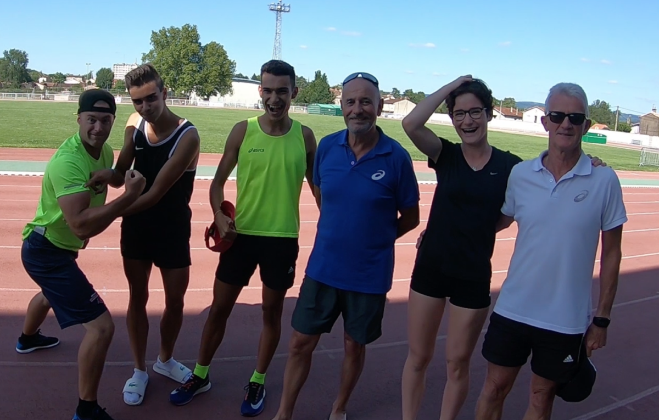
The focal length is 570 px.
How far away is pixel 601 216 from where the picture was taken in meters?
2.72

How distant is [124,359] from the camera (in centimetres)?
439

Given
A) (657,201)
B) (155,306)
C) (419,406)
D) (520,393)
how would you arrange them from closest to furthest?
(419,406), (520,393), (155,306), (657,201)

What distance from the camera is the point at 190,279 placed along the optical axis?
6.65 metres

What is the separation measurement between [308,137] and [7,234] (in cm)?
611

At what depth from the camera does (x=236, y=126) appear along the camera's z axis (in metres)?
3.72

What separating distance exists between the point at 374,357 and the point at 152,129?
2.60 meters

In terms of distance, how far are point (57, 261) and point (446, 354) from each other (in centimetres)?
232

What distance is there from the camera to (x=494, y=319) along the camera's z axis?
299cm

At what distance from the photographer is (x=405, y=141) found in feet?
107

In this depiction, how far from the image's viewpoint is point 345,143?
3.31 meters

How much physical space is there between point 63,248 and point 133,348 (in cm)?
92

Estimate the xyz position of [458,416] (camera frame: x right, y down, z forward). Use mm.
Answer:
(885, 1423, 3922)

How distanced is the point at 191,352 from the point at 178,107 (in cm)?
6076

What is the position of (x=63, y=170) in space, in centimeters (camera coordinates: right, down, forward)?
(-148, -22, 318)

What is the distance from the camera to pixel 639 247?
10680 millimetres

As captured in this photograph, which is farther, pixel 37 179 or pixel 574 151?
pixel 37 179

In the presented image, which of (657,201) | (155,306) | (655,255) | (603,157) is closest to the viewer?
(155,306)

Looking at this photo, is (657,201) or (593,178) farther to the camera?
(657,201)

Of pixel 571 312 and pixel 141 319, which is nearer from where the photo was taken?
pixel 571 312

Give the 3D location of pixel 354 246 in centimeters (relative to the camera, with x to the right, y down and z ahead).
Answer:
(14, 21, 323)

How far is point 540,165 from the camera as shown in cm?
285

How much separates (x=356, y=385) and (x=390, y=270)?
1359 mm
